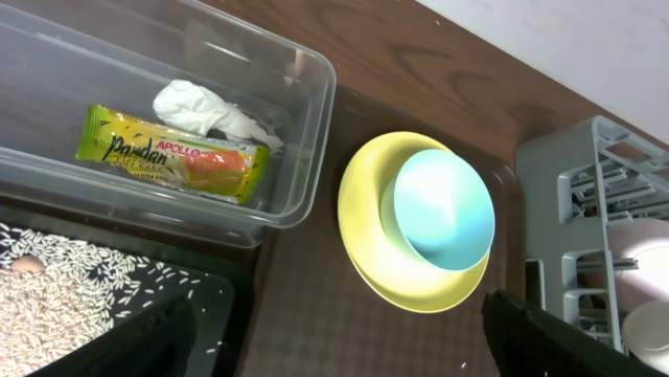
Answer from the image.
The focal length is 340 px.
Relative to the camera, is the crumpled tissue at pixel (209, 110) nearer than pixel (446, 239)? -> yep
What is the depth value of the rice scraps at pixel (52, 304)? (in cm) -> 22.8cm
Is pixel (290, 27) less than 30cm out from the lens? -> nope
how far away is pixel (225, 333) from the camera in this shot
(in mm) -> 265mm
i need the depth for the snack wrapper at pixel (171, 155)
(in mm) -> 268mm
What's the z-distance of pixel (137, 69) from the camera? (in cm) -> 29.2cm
